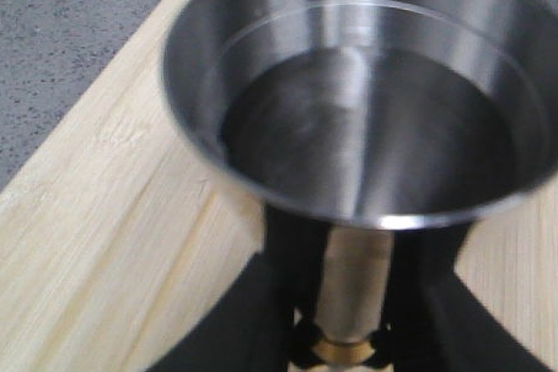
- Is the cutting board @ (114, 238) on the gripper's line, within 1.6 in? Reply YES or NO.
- NO.
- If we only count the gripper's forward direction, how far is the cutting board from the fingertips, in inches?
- About 3.0 in.
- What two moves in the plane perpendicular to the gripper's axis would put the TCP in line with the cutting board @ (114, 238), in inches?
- Left: 3.0 in, then down: 1.7 in.
